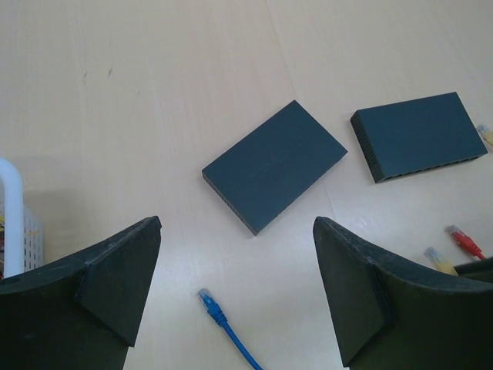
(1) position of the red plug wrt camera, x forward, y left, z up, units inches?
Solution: (14.8, -10.7, -2.6)
